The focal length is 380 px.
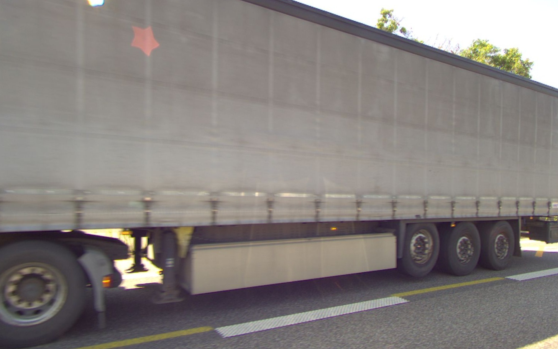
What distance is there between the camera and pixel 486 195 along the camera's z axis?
7.64 m

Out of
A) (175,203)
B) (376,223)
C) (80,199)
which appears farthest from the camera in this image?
(376,223)

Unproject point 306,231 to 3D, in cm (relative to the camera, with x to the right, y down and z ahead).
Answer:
(43, 86, 598)

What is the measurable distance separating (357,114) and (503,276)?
4.22 m

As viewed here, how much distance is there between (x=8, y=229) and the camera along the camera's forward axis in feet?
11.1

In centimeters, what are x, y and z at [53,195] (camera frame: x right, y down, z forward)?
(-218, 20, 360)

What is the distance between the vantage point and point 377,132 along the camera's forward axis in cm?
605

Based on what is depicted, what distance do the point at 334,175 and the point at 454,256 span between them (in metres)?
3.34

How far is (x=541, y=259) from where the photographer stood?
9.01 meters

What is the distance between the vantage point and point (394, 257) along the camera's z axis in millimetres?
6340

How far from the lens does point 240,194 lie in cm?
469

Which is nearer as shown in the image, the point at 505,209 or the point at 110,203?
the point at 110,203

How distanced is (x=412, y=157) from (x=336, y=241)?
2031 mm

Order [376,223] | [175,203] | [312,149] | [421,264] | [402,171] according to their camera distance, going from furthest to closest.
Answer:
[421,264], [376,223], [402,171], [312,149], [175,203]

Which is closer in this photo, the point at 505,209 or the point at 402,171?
the point at 402,171

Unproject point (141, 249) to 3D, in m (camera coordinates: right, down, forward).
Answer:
(-1.51, 0.79, 4.09)

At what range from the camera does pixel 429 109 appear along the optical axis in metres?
6.74

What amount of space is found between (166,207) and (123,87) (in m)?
1.31

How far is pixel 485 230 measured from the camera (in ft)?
26.0

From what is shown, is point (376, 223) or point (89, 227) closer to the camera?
point (89, 227)

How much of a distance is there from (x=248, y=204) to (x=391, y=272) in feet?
12.5

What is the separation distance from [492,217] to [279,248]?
19.7ft

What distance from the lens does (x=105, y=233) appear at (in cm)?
457
